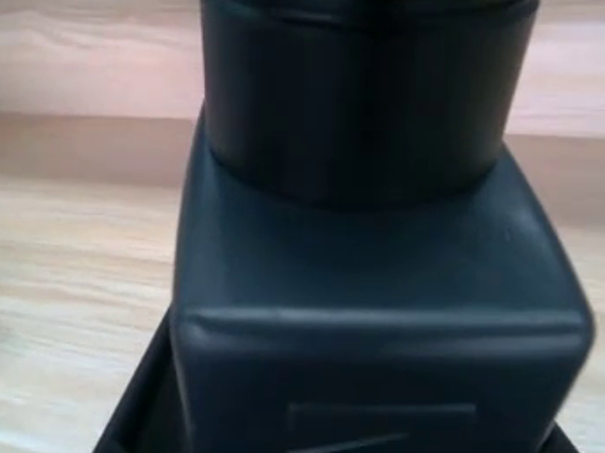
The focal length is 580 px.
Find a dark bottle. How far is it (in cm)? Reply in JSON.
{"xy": [383, 316], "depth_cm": 5.1}
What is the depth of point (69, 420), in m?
0.288
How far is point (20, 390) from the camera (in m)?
0.306
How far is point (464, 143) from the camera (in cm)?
5.8
